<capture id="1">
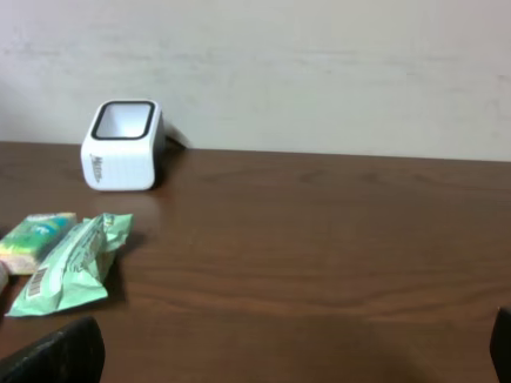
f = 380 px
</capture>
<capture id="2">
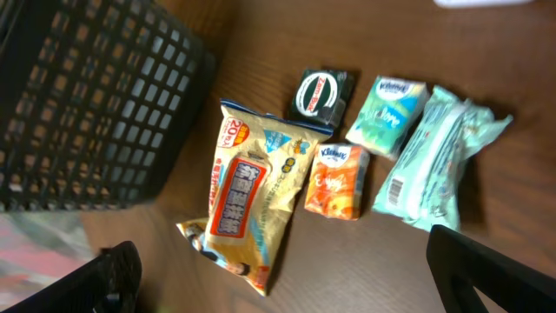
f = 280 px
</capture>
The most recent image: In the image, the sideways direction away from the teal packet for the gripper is left.
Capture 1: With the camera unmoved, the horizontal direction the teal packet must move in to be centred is right.
